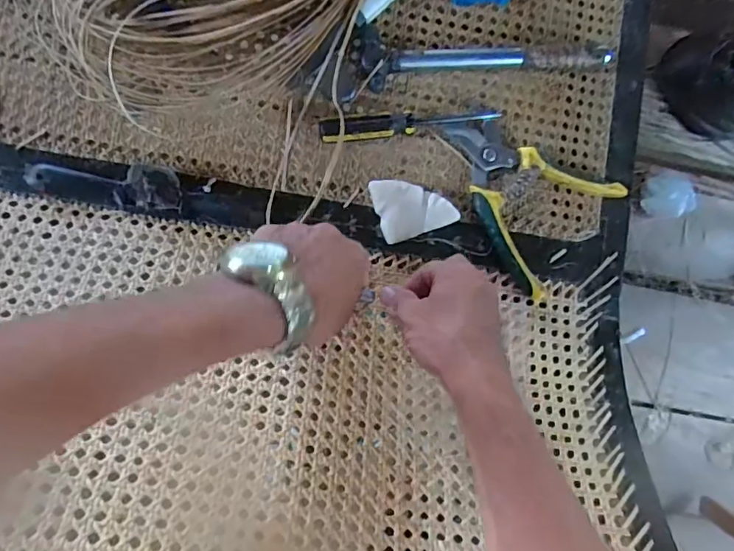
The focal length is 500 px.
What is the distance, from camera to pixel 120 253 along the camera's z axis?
425mm

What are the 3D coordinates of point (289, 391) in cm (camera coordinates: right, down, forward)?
(-6.0, 9.0, 39.0)

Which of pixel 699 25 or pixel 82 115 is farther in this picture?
pixel 699 25

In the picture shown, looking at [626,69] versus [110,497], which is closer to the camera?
[110,497]

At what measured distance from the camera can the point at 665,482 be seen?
1253mm

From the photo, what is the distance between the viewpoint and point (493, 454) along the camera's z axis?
0.303 metres

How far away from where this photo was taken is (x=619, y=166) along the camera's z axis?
50.2cm

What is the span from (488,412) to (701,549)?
1463 mm

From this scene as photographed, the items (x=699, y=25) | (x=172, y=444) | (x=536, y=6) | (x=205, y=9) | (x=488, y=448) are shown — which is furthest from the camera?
(x=699, y=25)

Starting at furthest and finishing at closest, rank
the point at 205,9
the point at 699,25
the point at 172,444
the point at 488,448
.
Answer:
1. the point at 699,25
2. the point at 205,9
3. the point at 172,444
4. the point at 488,448

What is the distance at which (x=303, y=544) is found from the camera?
0.335 metres

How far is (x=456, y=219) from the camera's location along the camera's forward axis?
45.9cm

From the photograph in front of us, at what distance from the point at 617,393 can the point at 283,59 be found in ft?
1.426

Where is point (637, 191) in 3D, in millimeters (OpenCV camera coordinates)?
(695, -215, 1291)

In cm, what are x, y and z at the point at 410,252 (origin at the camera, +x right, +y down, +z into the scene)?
(4.0, -2.2, 47.1)

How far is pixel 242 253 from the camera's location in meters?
0.309

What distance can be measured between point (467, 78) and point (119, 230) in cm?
35.3

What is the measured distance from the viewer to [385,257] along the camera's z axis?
468mm

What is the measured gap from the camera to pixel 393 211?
0.456 m

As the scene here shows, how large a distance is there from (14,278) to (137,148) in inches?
5.79

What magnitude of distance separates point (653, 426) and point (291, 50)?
1.271 m

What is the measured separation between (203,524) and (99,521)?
0.213ft

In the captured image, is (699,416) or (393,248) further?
(699,416)
